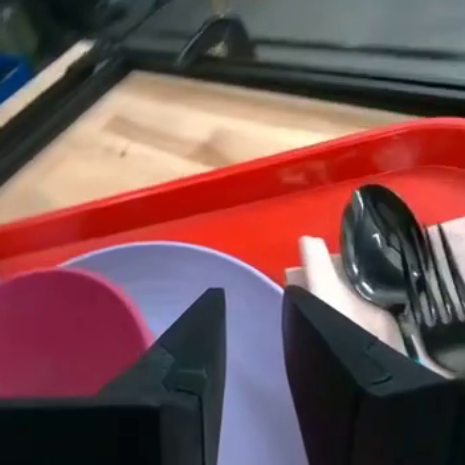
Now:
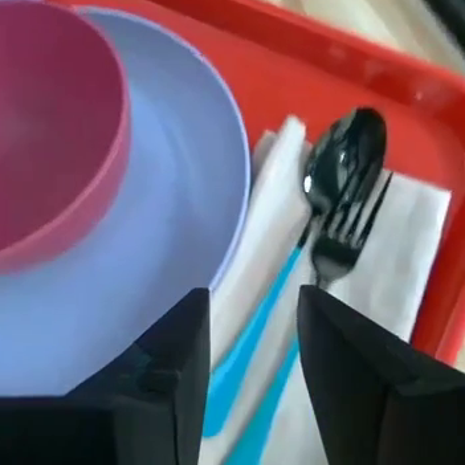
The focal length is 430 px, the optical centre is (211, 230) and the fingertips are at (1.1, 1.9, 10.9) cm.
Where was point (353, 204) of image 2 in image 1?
[426, 275]
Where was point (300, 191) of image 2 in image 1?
[362, 302]
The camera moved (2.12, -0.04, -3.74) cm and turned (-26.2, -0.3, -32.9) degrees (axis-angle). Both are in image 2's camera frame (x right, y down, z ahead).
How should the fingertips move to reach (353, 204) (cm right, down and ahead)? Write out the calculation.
Same point in image 1: (426, 275)
Lens distortion: small
With the camera's turn undone = (426, 275) rotated by (26.2, 0.3, 32.9) degrees = (424, 198)
Shift in x = 424 - 353 = 71 px
Pixels from centre = 424 - 211 = 213 px
Depth = (focal length * move right - pixels from centre * move ahead) / shift = (430 * 2.12 - 213 * (-3.74)) / 71 = (911.6 - (-796.62)) / 71 = 1708.22 / 71 = 24.1 cm
Right of the camera = (x - centre x) * depth / focal length = (353 - 211) * 24.1 / 430 = 8.0 cm
Down from the camera = (y - centre y) * depth / focal length = (204 - 230) * 24.1 / 430 = -1.5 cm
From the fingertips = (right, down, depth) - fingertips = (8.0, -1.5, 24.1) - (1.1, 1.9, 10.9) = (6.9, -3.4, 13.2) cm
Between the fingers? no
